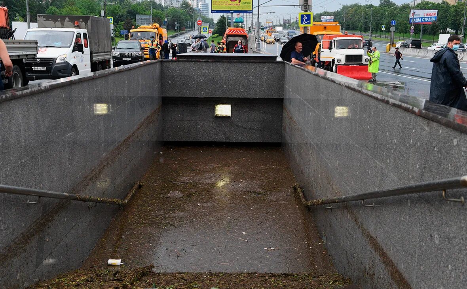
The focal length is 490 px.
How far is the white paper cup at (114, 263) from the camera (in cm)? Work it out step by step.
Endpoints: (107, 263), (122, 263)
Real span ≈ 20.2 cm
Span in pixels = 122 − 107 = 15 px
Depth = focal length × real span / span in pixels = 490 × 20.2 / 15 = 659.9 cm
